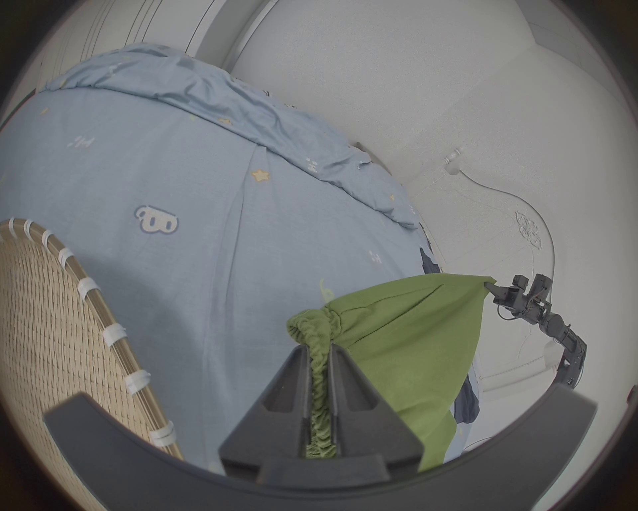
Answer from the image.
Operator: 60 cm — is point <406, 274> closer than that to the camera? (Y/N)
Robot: Y
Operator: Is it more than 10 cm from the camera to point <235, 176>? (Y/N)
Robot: Y
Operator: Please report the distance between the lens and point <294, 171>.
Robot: 37.3 cm
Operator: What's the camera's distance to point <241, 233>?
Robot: 20.9 cm
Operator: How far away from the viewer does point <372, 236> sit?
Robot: 45.6 cm
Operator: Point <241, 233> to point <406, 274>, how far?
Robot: 46.0 cm
